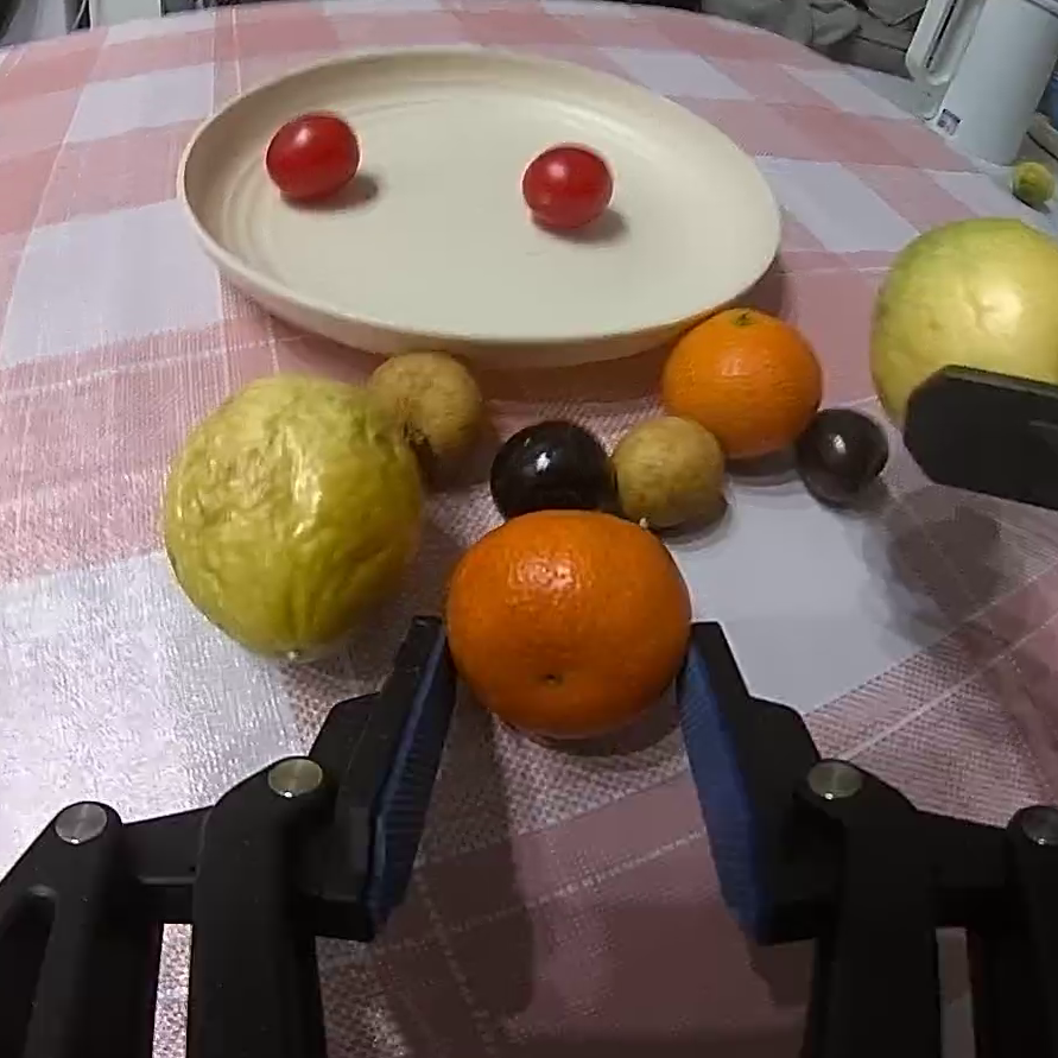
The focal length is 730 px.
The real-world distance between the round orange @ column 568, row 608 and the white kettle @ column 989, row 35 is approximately 833 mm.
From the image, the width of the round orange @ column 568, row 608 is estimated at 38 mm.
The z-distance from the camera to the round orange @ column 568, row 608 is 107 mm.
